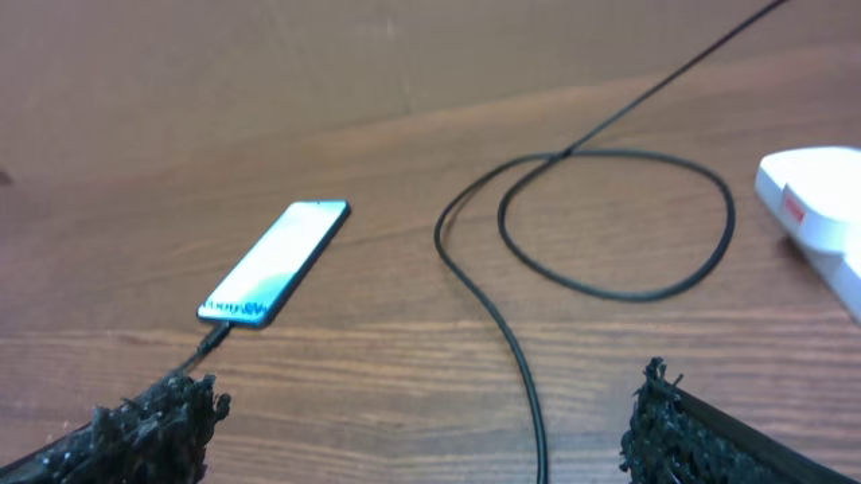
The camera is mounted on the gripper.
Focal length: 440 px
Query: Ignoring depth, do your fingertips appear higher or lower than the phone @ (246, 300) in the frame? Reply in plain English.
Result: In the frame, the fingertips appear lower than the phone @ (246, 300).
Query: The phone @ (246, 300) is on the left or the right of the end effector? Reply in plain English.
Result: The phone @ (246, 300) is positioned to the gripper's left.
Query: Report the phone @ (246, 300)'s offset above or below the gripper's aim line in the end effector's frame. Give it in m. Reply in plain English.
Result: For the arm to point straight at the phone @ (246, 300), its up/down shift in the gripper's own frame is 0.123 m down.
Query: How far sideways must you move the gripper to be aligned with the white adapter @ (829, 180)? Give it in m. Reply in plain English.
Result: Compared with the fingertips, the white adapter @ (829, 180) sits off to the side by 0.219 m right.
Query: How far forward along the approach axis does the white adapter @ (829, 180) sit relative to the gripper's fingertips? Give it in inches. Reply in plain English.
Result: The white adapter @ (829, 180) lies ahead of the gripper tips, along the gripper axis, by 6.2 in.
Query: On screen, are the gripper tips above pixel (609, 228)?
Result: No.
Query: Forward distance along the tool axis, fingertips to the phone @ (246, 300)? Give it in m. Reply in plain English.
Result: The fingertips would draw even with the phone @ (246, 300) after a forward move of 0.233 m.
